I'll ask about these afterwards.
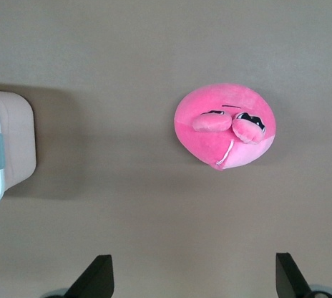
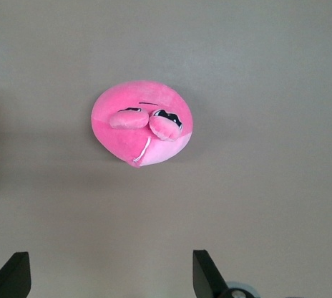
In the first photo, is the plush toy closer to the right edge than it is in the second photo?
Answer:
yes
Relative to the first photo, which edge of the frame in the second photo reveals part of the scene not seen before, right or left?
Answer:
right
